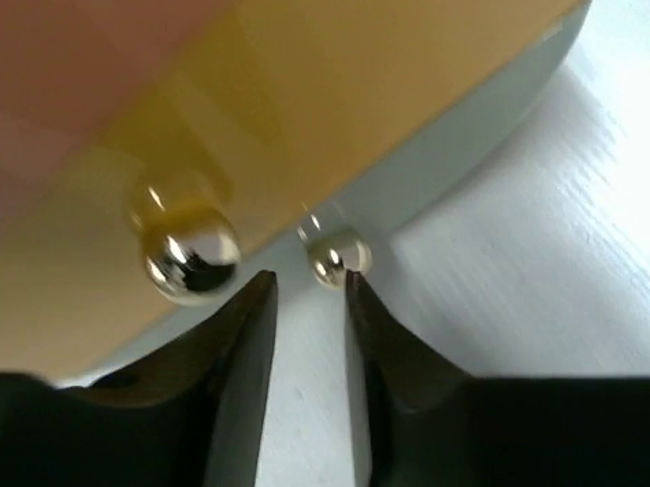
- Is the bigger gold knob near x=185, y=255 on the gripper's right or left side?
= left
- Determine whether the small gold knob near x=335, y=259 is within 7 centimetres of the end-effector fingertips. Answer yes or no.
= Yes.
